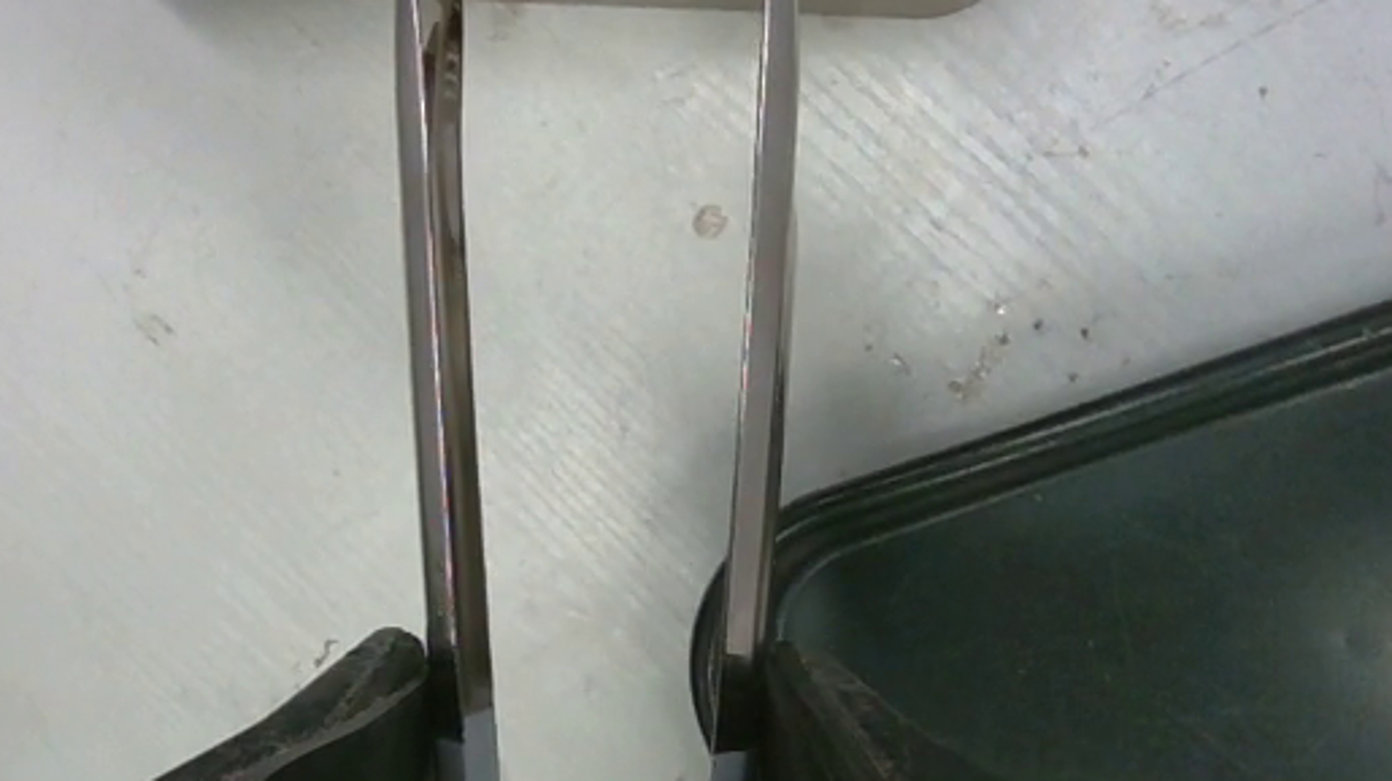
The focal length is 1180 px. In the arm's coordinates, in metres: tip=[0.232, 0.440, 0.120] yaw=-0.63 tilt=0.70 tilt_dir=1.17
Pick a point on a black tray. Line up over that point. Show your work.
Black tray: at (1347, 655)
Going straight down, the gripper lands at: (693, 509)
Gap right in the picture ≈ 0.133 m
Gap up in the picture ≈ -0.026 m
Picture right, in the arm's axes = (cos(yaw), sin(yaw)) = (cos(-0.63), sin(-0.63)) = (0.808, -0.589)
Picture up, in the arm's axes = (-sin(yaw), cos(yaw)) = (0.589, 0.808)
Move = gap right · picture right + gap up · picture up = 0.133 · (0.808, -0.589) + (-0.026) · (0.589, 0.808) = (0.092, -0.099) m
Target = tip + move = (0.232, 0.440) + (0.092, -0.099) = (0.324, 0.341) m
Length of the move = √(0.092² + (-0.099)²) = 0.135 m
Lined up to begin with (within 0.02 m)? 0.135 ≥ 0.02, so no
